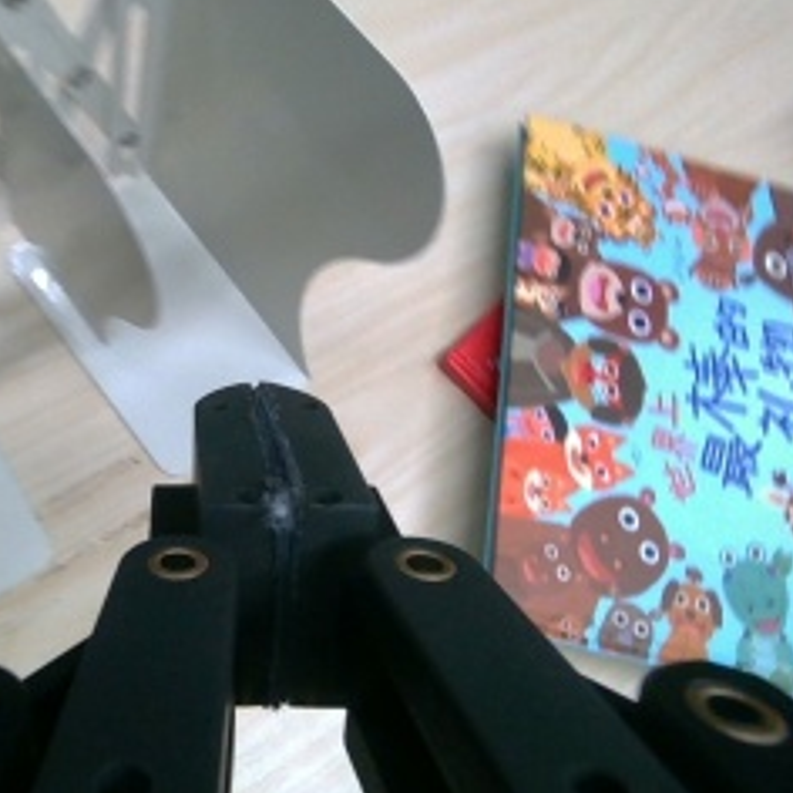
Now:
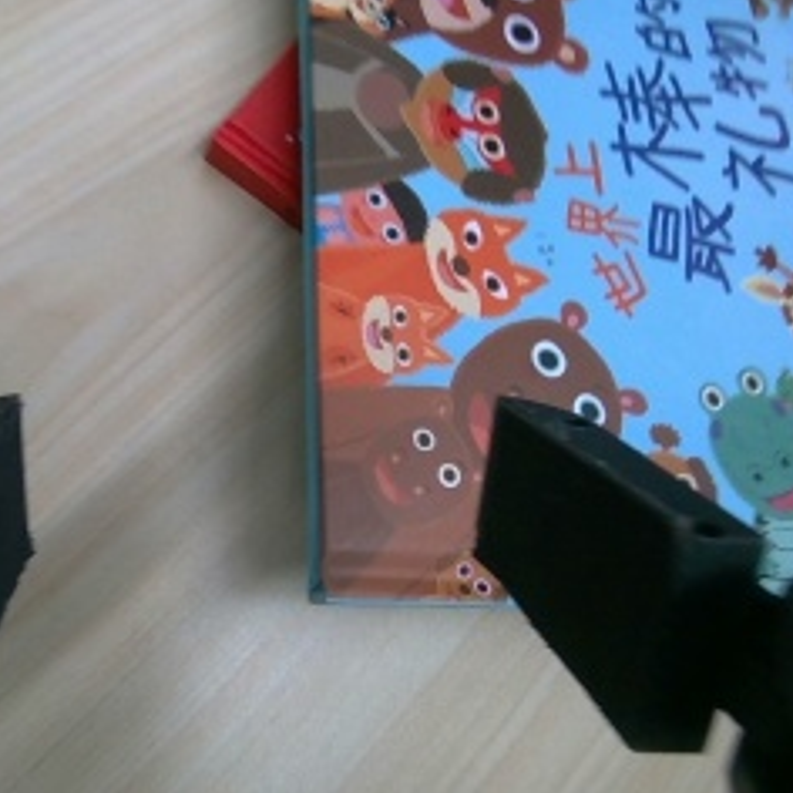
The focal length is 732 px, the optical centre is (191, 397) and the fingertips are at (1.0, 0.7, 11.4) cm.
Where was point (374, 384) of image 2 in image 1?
[527, 517]
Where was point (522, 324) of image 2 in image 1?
[616, 496]
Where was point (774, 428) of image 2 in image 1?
[766, 582]
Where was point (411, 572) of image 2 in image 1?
[536, 620]
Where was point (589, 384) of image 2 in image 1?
[651, 537]
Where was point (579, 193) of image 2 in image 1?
[661, 424]
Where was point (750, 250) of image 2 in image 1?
[769, 472]
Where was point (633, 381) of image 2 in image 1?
[679, 539]
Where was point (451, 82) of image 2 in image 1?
[592, 350]
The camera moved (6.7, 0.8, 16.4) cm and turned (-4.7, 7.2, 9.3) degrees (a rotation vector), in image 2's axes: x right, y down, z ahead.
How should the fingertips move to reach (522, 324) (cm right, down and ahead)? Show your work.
Same point in image 1: (616, 496)
Lens distortion: too large to triangulate
Estimated depth ≈ 18.1 cm
Right of the camera = (x − centre x) × depth / focal length = (522 − 191) × 18.1 / 732 = 8.2 cm
Down from the camera = (y − centre y) × depth / focal length = (324 − 397) × 18.1 / 732 = -1.8 cm
From the fingertips = (right, down, depth) − fingertips = (8.2, -1.8, 18.1) − (1.0, 0.7, 11.4) = (7.2, -2.5, 6.7) cm
Would the fingertips close on that exact spot? no
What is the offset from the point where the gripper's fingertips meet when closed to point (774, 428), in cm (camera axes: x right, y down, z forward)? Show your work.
Same point in image 1: (766, 582)
Lens distortion: small
Corrected for the turn = (766, 582) rotated by (4.7, -7.2, -9.3) degrees = (640, 428)
Disparity in x = 640 − 774 = -134 px
Pixels from centre = 640 − 191 = 449 px
Depth = (focal length × move right − pixels from centre × move ahead) / disparity = (732 × 6.7 − 449 × 16.4) / (-134) = (4904.4 − 7363.6) / (-134) = -2459.2 / (-134) = 18.4 cm
Right of the camera = (x − centre x) × depth / focal length = (774 − 191) × 18.4 / 732 = 14.7 cm
Down from the camera = (y − centre y) × depth / focal length = (428 − 397) × 18.4 / 732 = 0.8 cm
From the fingertips = (right, down, depth) − fingertips = (14.7, 0.8, 18.4) − (1.0, 0.7, 11.4) = (13.7, 0.1, 7.0) cm
Would the fingertips close on that exact spot? no
